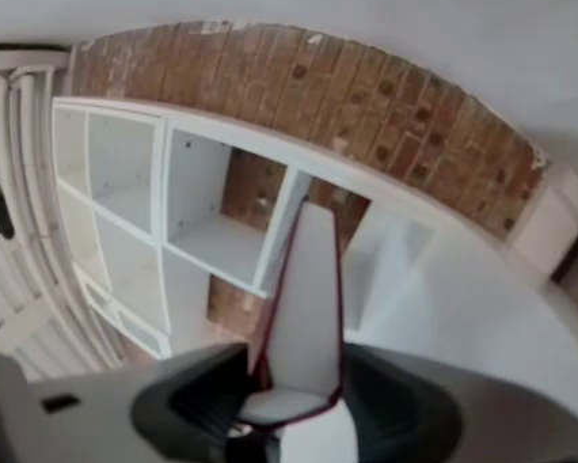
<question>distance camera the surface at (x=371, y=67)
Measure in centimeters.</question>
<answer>Looks like 36.7 centimeters.</answer>
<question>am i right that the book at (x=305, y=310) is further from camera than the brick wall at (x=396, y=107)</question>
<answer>No</answer>
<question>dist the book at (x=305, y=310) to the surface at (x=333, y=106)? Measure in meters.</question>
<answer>Roughly 0.442 meters in a straight line.</answer>
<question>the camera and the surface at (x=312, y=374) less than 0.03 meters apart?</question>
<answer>No</answer>
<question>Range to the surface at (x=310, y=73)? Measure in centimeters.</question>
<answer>About 39.8 centimeters from the camera.</answer>
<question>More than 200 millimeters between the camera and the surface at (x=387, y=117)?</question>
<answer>Yes</answer>
